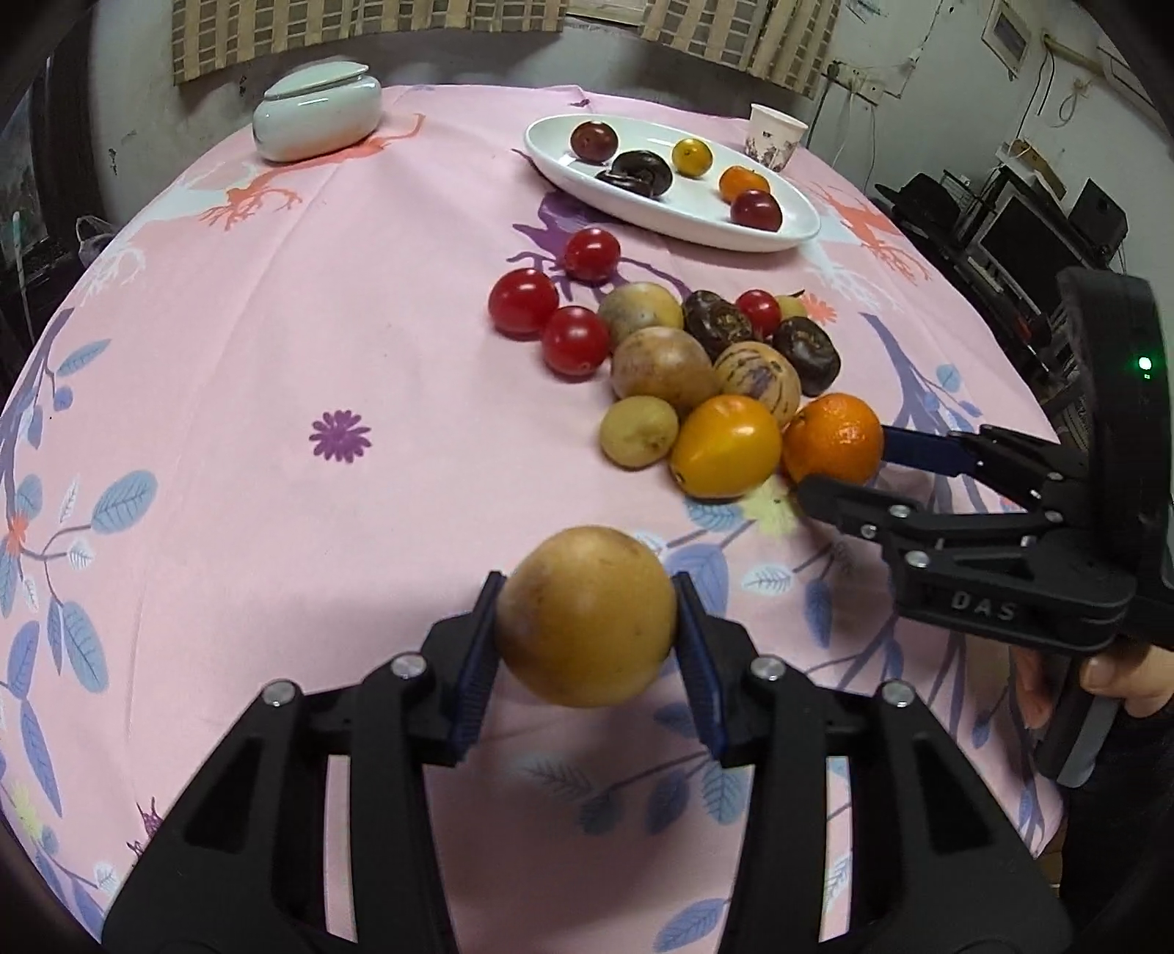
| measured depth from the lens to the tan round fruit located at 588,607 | 8.9 centimeters. |
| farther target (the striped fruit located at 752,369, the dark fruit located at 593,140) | The dark fruit. |
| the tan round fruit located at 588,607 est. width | 4.0 centimeters. |
